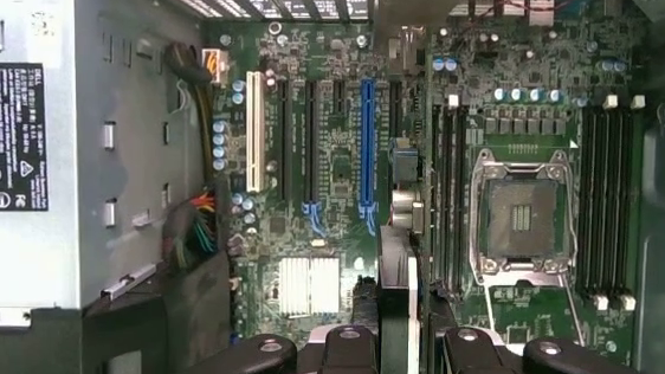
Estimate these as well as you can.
Looking at the picture, what's the actual width of the CPU socket?
Answer:
7.7 centimetres
